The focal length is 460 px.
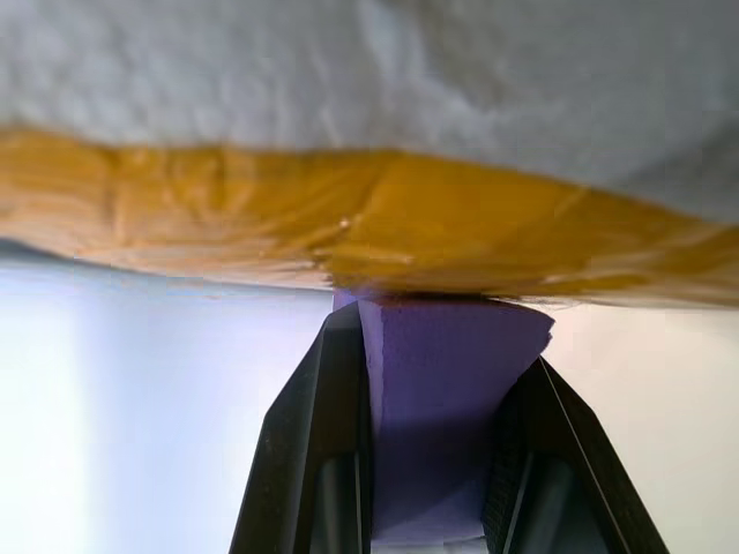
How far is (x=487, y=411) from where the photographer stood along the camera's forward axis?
6.8 centimetres

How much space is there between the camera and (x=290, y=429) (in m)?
0.060

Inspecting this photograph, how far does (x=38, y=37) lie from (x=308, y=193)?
0.022m

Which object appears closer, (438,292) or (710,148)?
(710,148)

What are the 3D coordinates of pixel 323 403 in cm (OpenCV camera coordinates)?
(-0.6, 1.7, 6.2)

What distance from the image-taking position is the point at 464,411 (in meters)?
0.067

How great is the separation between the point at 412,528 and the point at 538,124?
0.204 feet

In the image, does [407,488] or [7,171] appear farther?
[407,488]

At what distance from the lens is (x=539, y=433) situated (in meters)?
0.063

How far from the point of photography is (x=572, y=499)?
6.0 cm

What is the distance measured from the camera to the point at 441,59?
40mm

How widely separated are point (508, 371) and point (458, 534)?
0.100 feet

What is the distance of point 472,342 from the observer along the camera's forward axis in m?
0.063

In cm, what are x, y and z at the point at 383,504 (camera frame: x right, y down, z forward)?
(0.2, 3.4, 6.8)

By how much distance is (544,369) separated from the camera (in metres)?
0.073

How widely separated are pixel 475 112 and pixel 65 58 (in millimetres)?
32

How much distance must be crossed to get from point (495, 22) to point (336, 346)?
0.157 feet

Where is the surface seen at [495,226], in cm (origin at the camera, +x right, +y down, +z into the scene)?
(1.3, -0.6, 4.8)

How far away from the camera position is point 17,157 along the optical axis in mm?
39

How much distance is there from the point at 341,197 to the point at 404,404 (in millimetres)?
36
